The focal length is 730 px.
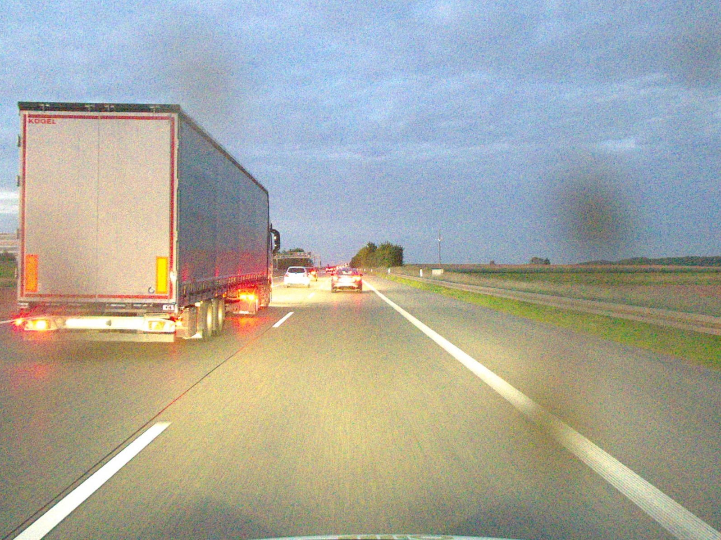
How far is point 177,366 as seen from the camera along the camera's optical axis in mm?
11117

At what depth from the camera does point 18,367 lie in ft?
35.4

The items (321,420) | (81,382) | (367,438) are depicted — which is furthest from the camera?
(81,382)

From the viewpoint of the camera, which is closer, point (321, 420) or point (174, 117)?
point (321, 420)

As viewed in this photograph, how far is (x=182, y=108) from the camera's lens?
11780 mm

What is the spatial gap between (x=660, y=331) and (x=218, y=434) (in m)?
11.2

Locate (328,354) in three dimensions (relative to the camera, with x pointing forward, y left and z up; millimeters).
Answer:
(12856, 564, -1423)

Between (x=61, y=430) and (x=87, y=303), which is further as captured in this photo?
(x=87, y=303)

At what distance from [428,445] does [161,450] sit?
2.27 meters

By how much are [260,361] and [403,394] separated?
146 inches

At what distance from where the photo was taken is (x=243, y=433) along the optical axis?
6.66 m

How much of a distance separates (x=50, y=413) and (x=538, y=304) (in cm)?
1970

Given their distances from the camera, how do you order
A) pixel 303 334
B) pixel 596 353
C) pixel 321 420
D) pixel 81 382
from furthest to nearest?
pixel 303 334 → pixel 596 353 → pixel 81 382 → pixel 321 420

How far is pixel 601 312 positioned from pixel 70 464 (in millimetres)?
14645

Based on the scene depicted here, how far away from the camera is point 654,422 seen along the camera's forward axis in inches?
289

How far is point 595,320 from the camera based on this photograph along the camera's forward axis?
18537 mm

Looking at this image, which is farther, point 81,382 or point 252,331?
point 252,331

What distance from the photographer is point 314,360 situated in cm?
1209

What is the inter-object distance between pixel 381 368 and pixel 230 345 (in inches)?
164

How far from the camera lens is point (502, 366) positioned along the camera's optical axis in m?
11.5

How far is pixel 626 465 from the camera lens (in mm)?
5674

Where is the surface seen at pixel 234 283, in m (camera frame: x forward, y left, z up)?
(17.43, 3.03, -0.31)

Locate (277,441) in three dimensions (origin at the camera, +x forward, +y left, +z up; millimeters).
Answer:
(6474, 739, -1457)
